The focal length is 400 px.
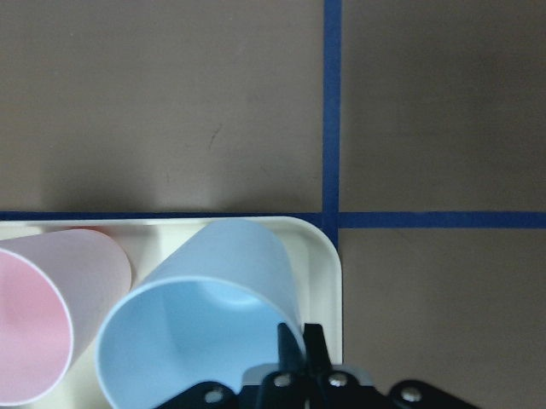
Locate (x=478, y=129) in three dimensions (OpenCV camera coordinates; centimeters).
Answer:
(11.5, -4.4, 22.4)

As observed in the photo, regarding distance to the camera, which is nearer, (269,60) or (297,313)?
(297,313)

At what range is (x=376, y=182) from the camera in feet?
0.767

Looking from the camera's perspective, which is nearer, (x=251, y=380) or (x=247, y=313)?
(x=251, y=380)

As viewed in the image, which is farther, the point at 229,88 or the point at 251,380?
the point at 229,88

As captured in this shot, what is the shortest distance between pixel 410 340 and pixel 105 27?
264 mm

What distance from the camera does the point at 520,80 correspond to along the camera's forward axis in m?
0.218

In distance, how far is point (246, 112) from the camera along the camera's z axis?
0.233 m

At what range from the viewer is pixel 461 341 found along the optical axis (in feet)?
0.805

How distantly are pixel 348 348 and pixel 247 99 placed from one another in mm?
167

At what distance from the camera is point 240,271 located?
0.480 feet

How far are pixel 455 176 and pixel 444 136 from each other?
2.4 centimetres

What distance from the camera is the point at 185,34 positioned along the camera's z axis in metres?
0.228

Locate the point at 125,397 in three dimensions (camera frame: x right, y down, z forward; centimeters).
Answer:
(-5.8, 7.5, 15.5)

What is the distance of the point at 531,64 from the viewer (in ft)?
0.710

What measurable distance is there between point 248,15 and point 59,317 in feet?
0.687

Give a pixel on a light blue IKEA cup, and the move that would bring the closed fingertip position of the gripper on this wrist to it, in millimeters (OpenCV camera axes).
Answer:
(197, 333), offset (-52, 7, 39)

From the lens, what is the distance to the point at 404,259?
0.787 feet
